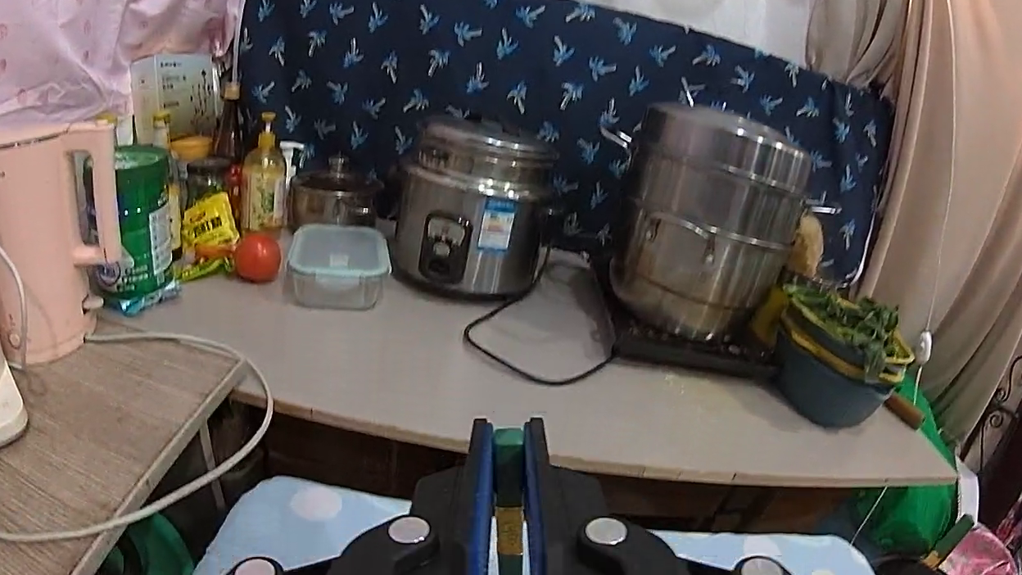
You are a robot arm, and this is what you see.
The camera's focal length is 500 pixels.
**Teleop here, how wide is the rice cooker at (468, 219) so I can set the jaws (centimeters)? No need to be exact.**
23 cm

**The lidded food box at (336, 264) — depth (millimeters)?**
662 mm

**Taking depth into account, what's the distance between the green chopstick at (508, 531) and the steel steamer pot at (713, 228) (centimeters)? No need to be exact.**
60 cm

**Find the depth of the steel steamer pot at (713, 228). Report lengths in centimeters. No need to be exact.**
63 cm

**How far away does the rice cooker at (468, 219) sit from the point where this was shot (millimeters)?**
715 mm

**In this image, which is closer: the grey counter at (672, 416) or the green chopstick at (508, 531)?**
the green chopstick

